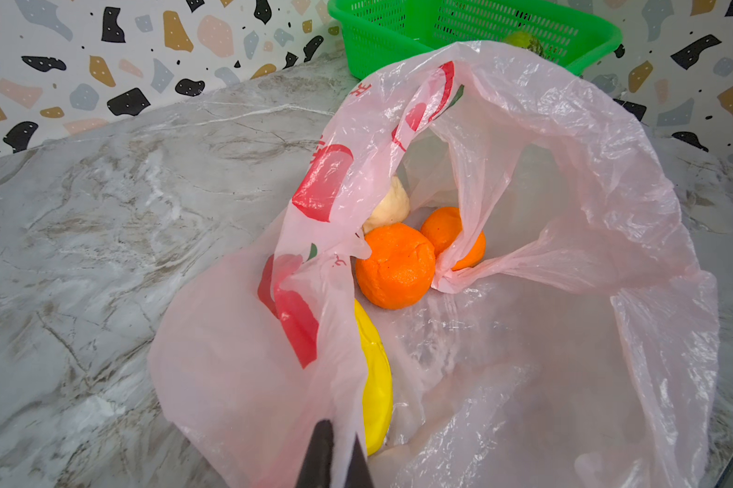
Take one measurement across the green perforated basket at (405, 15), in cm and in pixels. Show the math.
Actual span ≈ 36.2 cm
Opposite edges: (342, 26), (607, 21)
Apparent span = √((607 - 342)² + (26 - 21)²) = 265 px
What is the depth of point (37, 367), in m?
0.266
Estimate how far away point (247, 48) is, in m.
0.558
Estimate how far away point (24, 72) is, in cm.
42.0
